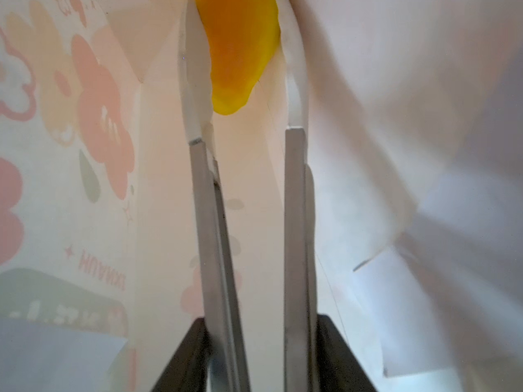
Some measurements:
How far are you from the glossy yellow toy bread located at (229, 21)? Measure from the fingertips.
~13.5 centimetres
